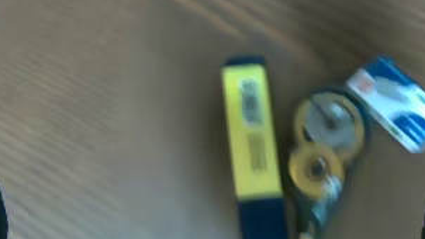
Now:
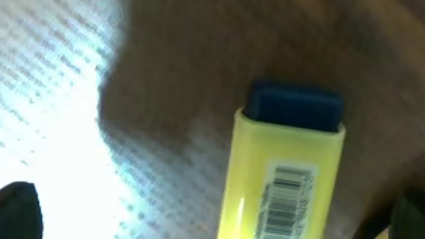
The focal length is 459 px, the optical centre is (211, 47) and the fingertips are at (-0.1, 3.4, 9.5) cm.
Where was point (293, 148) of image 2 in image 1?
[245, 73]
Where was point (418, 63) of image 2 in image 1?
[288, 46]
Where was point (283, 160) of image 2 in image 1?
[243, 78]
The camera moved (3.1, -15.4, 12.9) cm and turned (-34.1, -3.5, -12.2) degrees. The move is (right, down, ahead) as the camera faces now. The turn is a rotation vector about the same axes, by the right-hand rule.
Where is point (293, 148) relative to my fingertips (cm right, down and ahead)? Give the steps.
In image 1: (245, 73)
Lens distortion: small
Corrected for the turn = (245, 73) rotated by (34.1, 3.5, 12.2) degrees = (307, -214)
Disparity in y = -214 - 148 = -362 px
Pixels from centre = -214 - 47 = -261 px
Depth = (focal length * move down - pixels from centre * move ahead) / disparity = (459 * (-15.4) - (-261) * 12.9) / (-362) = (-7068.6 - (-3366.9)) / (-362) = -3701.7 / (-362) = 10.2 cm
Right of the camera = (x - centre x) * depth / focal length = (293 - 211) * 10.2 / 459 = 1.8 cm
Down from the camera = (y - centre y) * depth / focal length = (148 - 47) * 10.2 / 459 = 2.2 cm
Offset = (right, down, depth) - fingertips = (1.8, 2.2, 10.2) - (-0.1, 3.4, 9.5) = (1.9, -1.2, 0.7) cm
Is that point where the fingertips would close? maybe
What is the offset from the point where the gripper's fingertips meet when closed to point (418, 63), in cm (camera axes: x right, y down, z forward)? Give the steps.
In image 1: (288, 46)
Lens distortion: small
Corrected for the turn = (288, 46) rotated by (34.1, 3.5, 12.2) degrees = (368, -239)
Disparity in y = -239 - 63 = -302 px
Pixels from centre = -239 - 47 = -286 px
Depth = (focal length * move down - pixels from centre * move ahead) / disparity = (459 * (-15.4) - (-286) * 12.9) / (-302) = (-7068.6 - (-3689.4)) / (-302) = -3379.2 / (-302) = 11.2 cm
Right of the camera = (x - centre x) * depth / focal length = (418 - 211) * 11.2 / 459 = 5.1 cm
Down from the camera = (y - centre y) * depth / focal length = (63 - 47) * 11.2 / 459 = 0.4 cm
Offset = (right, down, depth) - fingertips = (5.1, 0.4, 11.2) - (-0.1, 3.4, 9.5) = (5.2, -3.0, 1.7) cm
Is that point where the fingertips would close? no
